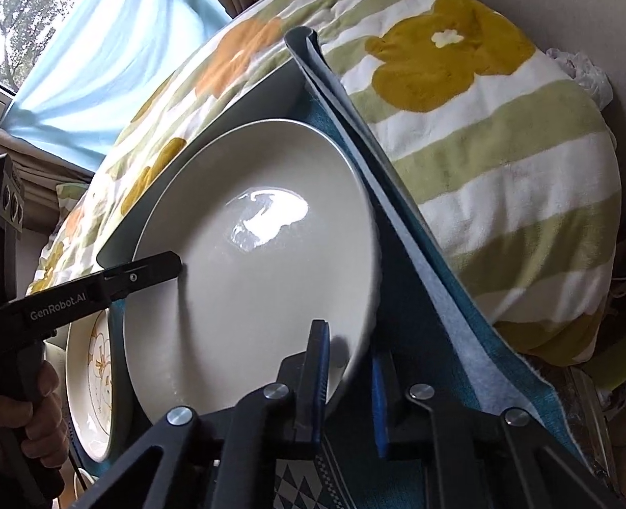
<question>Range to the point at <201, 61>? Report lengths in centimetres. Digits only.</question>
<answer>74</answer>
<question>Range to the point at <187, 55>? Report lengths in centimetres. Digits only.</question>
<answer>106</answer>
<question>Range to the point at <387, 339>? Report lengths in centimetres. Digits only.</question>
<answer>12</answer>
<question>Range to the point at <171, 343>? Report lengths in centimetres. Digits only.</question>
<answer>18</answer>
